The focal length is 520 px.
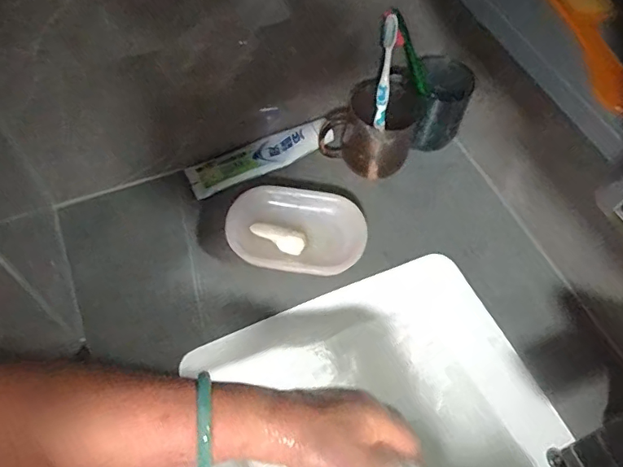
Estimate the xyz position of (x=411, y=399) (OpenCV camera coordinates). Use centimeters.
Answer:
(12.4, 20.5, 64.6)

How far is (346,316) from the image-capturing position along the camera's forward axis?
62.4 centimetres

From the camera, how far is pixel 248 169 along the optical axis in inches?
26.23

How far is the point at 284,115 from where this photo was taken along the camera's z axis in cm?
68.7

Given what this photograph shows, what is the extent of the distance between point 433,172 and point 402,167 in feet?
0.134

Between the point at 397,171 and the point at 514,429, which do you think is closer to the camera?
the point at 514,429

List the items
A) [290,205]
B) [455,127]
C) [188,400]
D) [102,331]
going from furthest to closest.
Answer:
[455,127]
[290,205]
[102,331]
[188,400]

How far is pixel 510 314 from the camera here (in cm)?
58.4

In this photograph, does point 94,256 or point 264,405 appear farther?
point 94,256

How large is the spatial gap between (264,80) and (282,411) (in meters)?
0.414

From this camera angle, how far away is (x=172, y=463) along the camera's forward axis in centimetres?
37.0

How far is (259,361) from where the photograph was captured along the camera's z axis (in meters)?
0.598

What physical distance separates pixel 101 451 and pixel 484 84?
56.4 cm

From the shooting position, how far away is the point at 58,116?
548 mm

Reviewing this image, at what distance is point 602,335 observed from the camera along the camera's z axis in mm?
581

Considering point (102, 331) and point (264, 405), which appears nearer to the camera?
point (264, 405)

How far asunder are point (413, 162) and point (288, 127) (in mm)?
173

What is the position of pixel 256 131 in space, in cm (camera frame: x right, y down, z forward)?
(-7.3, -13.6, 68.9)

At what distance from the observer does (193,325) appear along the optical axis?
0.559 m

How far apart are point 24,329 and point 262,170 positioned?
33.6cm

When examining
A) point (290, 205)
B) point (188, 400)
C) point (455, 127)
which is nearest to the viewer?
point (188, 400)

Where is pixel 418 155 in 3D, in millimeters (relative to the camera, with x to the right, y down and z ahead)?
(142, -103, 688)

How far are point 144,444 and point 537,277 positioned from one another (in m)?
0.469
